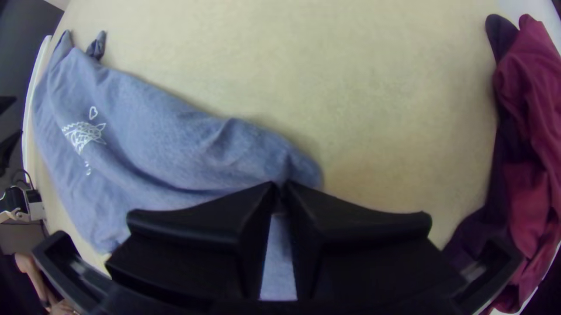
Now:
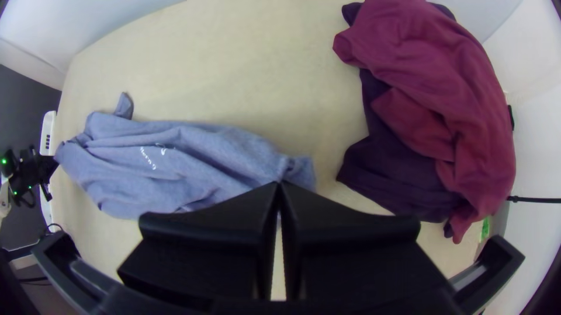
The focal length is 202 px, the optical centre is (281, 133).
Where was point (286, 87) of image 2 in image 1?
[421, 95]
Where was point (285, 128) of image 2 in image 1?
[406, 171]
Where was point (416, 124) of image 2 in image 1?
[533, 217]
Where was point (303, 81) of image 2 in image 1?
[444, 96]
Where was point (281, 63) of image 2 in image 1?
[418, 49]
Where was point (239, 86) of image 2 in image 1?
[340, 57]
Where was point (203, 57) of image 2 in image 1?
out of view
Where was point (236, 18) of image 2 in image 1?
out of view
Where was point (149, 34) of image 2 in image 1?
out of view
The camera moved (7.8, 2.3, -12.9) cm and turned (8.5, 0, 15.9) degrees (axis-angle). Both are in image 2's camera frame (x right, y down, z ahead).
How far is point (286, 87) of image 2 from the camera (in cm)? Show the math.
Match in image 1: (421, 95)
Lens distortion: too large to triangulate
Estimated depth ≈ 24.1 cm
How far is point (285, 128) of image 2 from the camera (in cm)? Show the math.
Match in image 1: (406, 171)
Lens distortion: too large to triangulate
Estimated depth ≈ 23.2 cm
